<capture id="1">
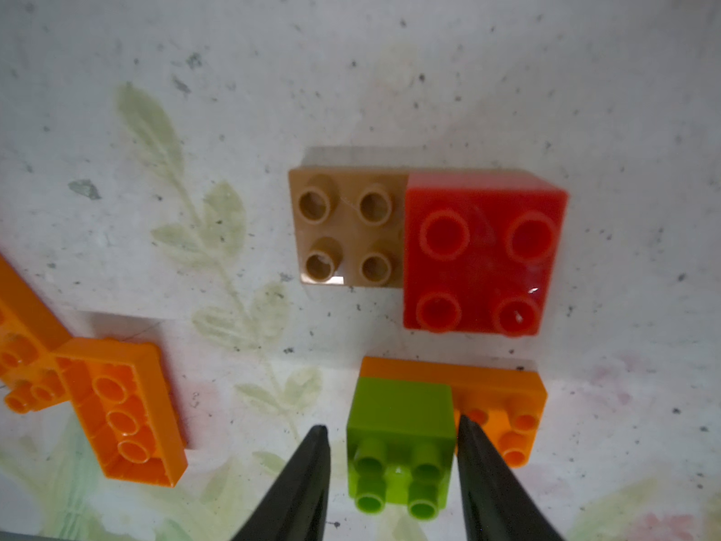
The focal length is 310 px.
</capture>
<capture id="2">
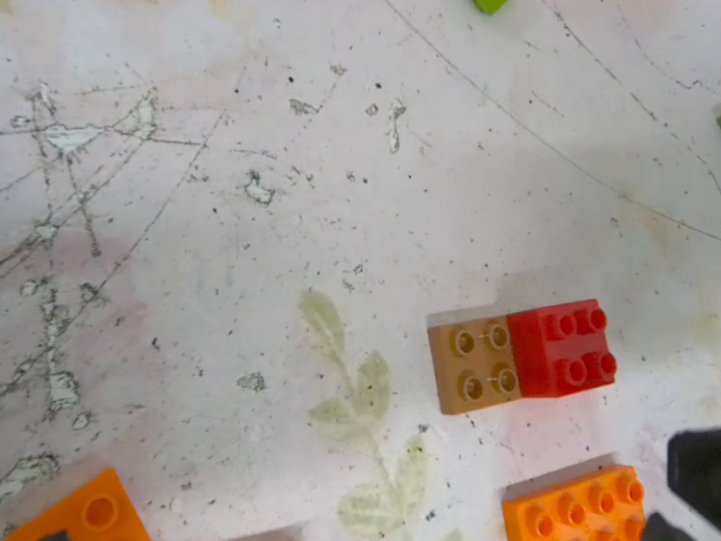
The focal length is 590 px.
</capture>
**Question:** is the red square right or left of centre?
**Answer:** right

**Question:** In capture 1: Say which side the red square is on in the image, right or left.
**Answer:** right

